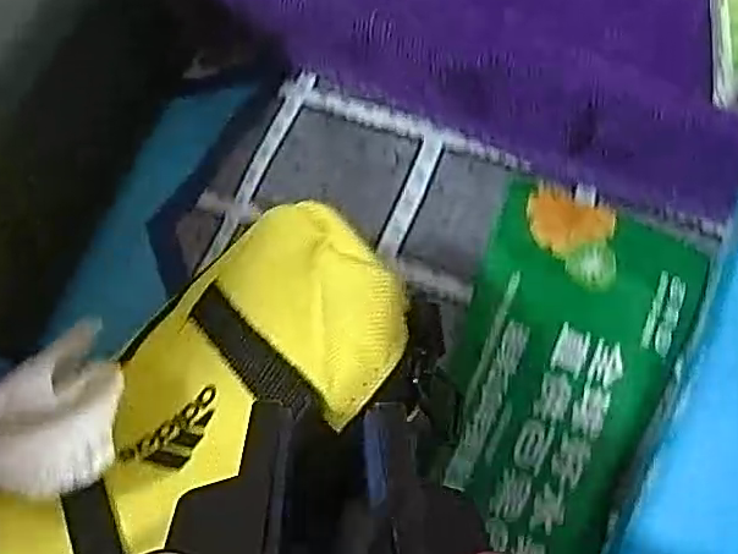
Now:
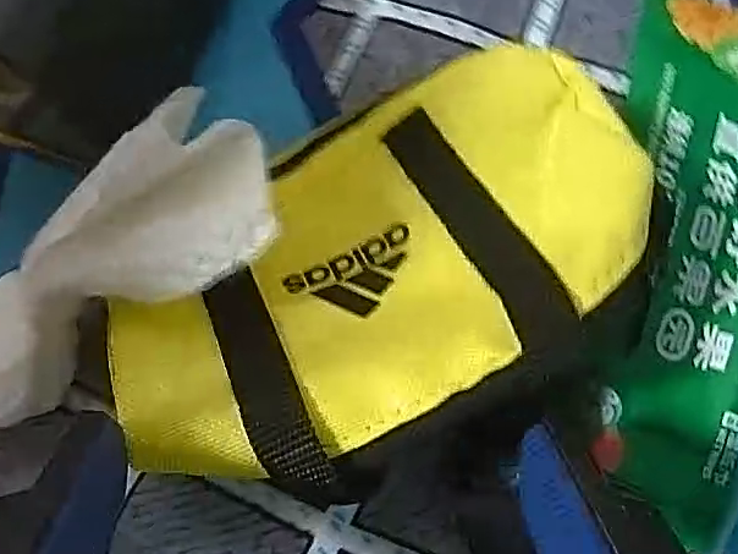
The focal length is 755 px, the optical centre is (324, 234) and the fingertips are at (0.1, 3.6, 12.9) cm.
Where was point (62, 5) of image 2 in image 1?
out of view
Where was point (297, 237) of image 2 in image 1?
[133, 415]
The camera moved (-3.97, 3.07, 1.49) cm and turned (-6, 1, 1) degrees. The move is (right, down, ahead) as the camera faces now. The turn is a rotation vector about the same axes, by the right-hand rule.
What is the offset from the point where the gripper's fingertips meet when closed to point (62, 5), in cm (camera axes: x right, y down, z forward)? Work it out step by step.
Match in image 1: out of view, so can't triangulate
Estimated depth ≈ 14.1 cm
Right of the camera ≈ -5.3 cm
Down from the camera ≈ -4.6 cm
Offset = (right, down, depth) - fingertips = (-5.3, -4.6, 14.1) - (0.1, 3.6, 12.9) = (-5.4, -8.2, 1.2) cm
Between the fingers? no
